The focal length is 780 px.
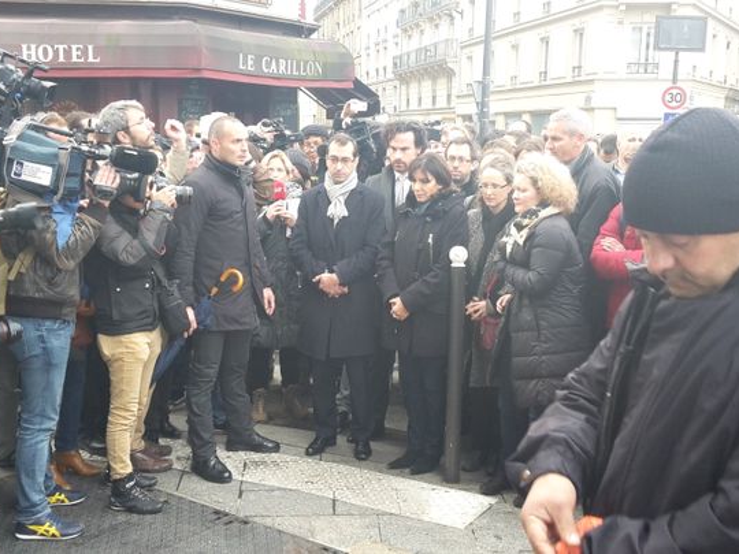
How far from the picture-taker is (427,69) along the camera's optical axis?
50.5m

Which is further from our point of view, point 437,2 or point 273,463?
point 437,2

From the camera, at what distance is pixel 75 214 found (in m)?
3.97

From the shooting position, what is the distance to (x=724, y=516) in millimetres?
1458

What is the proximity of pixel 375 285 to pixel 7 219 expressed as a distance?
272 centimetres

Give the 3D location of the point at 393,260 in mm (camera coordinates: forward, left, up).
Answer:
(5494, -167, 115)

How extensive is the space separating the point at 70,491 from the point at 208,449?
33.6 inches

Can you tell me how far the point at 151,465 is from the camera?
16.1ft

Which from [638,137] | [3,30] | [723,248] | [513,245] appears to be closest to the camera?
[723,248]

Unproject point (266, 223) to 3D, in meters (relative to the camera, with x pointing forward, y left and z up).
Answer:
(5.90, 0.78, 0.40)

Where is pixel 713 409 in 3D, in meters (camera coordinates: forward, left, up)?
(1.55, -0.67, -0.26)

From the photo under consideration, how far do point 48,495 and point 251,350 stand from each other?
2172 millimetres

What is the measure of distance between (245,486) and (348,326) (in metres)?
1.30

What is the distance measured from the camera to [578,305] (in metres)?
4.73

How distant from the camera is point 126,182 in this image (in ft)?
13.5

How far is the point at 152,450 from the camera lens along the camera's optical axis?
5119mm

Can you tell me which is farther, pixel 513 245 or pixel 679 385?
pixel 513 245

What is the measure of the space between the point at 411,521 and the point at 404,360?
131cm

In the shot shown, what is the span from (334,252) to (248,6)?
1099 cm

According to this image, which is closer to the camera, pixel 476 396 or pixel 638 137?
pixel 476 396

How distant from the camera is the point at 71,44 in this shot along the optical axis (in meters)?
13.1

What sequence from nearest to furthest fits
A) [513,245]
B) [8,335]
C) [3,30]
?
[8,335], [513,245], [3,30]

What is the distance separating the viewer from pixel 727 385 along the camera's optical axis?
1542 millimetres
